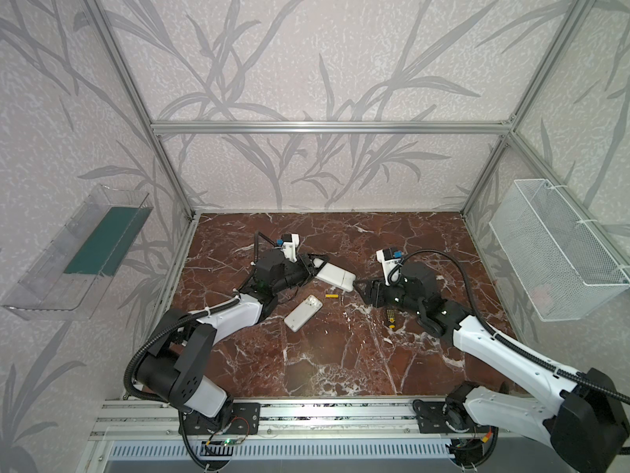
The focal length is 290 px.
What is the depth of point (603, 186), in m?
0.693
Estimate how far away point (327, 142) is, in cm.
104.8
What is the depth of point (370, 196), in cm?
124.3
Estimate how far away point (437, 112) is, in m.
0.962
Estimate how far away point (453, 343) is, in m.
0.577
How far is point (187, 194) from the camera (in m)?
1.210
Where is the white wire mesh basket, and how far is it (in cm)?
(562, 267), 65.3 cm
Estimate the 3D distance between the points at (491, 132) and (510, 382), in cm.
83.5
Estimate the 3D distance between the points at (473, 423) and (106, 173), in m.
1.112
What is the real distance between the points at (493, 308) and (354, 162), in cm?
70.2
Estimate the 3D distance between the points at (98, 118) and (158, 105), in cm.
20.6
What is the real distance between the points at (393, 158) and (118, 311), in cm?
104.6
